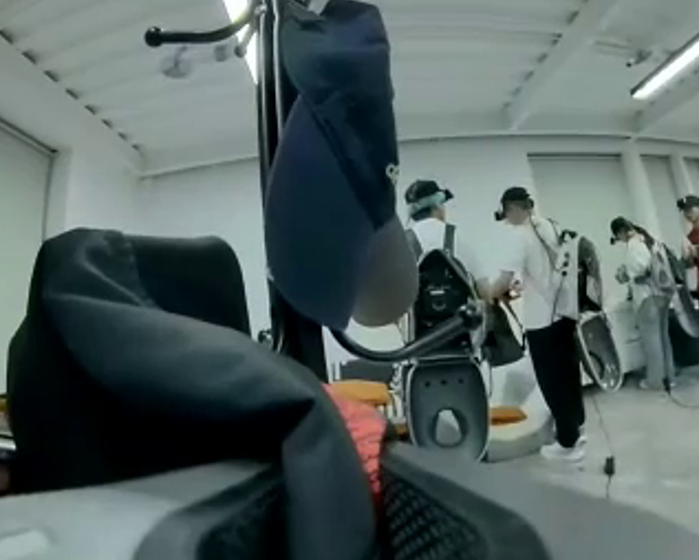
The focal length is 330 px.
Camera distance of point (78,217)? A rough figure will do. 216 cm
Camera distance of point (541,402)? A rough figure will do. 214 cm
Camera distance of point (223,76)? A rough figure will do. 216 cm
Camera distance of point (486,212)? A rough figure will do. 306 cm
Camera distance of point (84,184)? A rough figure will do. 224 cm
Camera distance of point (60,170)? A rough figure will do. 204 cm
